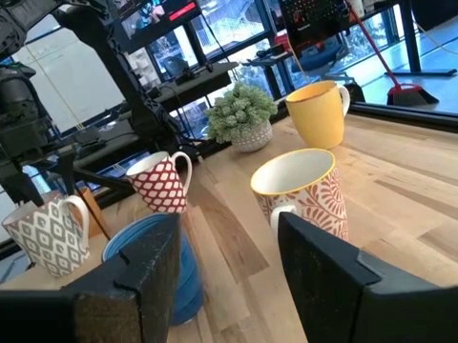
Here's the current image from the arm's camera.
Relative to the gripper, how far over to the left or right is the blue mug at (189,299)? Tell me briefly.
Estimate: 26 mm to the left.
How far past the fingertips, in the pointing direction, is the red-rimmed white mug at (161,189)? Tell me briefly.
That'd be 397 mm.
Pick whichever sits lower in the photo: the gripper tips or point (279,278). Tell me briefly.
In the photo, point (279,278) appears lower than the gripper tips.
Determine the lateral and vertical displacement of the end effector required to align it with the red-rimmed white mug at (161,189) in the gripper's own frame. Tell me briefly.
Move 83 mm to the left and 161 mm down.
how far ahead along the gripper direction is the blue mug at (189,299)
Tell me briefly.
Roughly 164 mm ahead of the tips.
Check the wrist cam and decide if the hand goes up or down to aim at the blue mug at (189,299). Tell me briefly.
The answer is down.
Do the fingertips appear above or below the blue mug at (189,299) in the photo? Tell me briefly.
The fingertips appear above the blue mug at (189,299) in the photo.
